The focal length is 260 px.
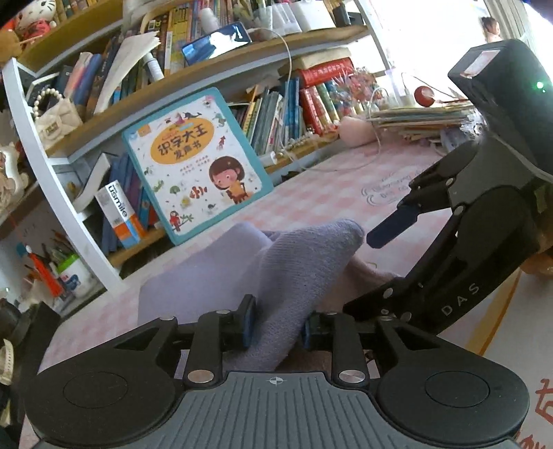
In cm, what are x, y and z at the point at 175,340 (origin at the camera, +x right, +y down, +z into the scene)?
(-3.7, 3.7, 8.3)

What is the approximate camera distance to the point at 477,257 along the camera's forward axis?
87 millimetres

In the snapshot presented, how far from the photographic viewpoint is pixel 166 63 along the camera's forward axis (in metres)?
0.468

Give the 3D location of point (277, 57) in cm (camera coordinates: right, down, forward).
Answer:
(0.0, -49.8, 58.7)

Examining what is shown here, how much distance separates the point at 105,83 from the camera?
36.9cm

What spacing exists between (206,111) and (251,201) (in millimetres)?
232

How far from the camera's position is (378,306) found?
0.142 meters

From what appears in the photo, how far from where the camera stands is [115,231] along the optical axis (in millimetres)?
485

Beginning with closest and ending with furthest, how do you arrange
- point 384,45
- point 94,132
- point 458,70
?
point 458,70 → point 94,132 → point 384,45

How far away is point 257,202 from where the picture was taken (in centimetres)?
52.2

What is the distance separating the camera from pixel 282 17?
455mm

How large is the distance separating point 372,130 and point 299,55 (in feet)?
1.038

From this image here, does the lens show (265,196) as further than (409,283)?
Yes

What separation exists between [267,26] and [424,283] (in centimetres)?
62.8

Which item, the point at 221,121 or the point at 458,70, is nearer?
the point at 458,70

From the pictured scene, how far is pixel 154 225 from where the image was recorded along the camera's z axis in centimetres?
51.8

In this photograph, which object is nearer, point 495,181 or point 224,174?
point 495,181

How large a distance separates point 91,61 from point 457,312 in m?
0.734

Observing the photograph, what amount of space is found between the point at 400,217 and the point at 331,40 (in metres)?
0.699

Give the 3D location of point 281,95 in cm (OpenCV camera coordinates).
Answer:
(1.1, -38.7, 62.3)

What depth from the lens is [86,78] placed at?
0.387 meters

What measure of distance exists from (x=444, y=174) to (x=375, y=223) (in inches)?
5.20

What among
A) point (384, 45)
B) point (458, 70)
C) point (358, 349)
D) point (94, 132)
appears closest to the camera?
point (358, 349)
